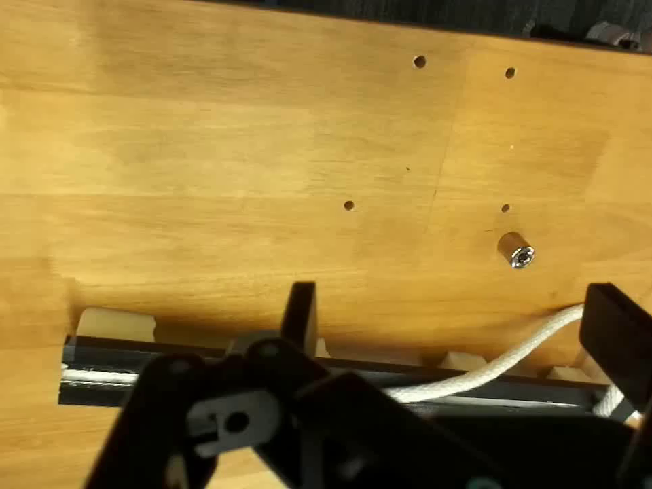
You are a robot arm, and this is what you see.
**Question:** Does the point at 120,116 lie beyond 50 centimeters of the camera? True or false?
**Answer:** False

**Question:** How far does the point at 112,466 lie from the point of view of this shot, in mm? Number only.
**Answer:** 82

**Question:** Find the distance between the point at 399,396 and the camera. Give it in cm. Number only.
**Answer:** 49.8

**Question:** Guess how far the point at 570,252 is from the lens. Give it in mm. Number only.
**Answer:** 526

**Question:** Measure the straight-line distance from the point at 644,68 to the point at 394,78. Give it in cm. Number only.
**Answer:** 23.0

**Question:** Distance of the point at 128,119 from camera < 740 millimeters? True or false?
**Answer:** True

